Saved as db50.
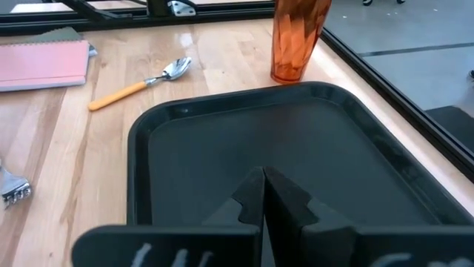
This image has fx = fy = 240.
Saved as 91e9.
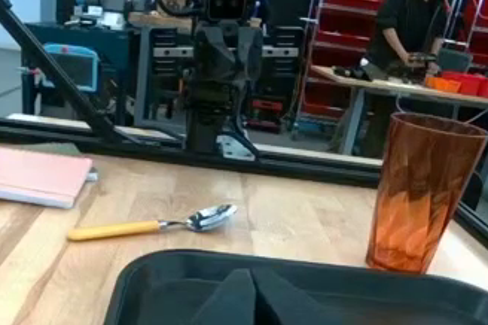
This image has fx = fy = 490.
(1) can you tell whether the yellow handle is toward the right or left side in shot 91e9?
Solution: Left.
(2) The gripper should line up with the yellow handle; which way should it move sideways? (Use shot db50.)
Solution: Left.
